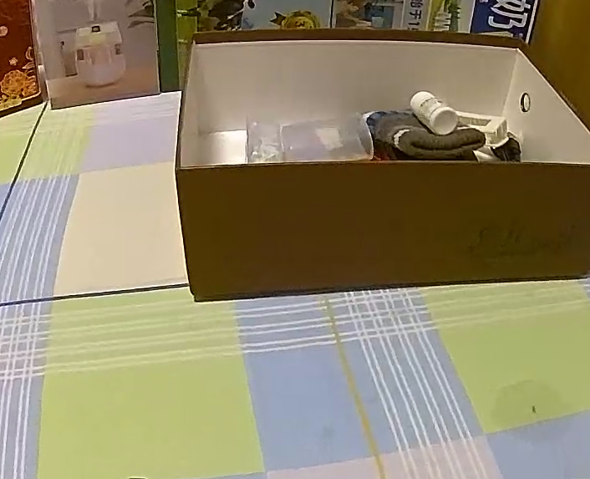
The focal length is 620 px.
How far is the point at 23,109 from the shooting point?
2.320 ft

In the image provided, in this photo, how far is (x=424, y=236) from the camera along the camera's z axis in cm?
46.0

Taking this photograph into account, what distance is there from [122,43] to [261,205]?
0.368 metres

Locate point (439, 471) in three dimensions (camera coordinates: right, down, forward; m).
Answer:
(0.090, 0.145, 0.365)

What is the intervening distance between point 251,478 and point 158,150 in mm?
383

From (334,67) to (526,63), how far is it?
20.1cm

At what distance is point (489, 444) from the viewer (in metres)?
0.382

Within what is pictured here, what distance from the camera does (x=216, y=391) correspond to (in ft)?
1.359

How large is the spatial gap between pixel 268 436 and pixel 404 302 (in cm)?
16.2

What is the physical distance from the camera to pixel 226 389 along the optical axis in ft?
1.365

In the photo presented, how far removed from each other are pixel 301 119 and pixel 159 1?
0.212 meters

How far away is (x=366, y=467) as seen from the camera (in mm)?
369

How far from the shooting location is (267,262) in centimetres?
46.1

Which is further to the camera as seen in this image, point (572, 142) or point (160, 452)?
point (572, 142)

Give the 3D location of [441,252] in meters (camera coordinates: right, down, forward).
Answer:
(0.113, 0.008, 0.473)

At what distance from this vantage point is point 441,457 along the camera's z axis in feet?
1.228

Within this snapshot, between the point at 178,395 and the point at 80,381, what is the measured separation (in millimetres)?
74

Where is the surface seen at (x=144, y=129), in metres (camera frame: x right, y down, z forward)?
(-0.167, -0.124, 0.672)

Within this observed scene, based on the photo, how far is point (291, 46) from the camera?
1.986 feet

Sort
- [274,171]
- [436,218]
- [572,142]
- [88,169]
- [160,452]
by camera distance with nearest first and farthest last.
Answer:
[160,452] < [274,171] < [436,218] < [572,142] < [88,169]

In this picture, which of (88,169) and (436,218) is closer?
(436,218)

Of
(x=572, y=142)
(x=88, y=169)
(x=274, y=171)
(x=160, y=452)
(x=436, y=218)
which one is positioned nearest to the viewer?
(x=160, y=452)

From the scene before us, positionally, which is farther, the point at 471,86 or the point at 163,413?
the point at 471,86
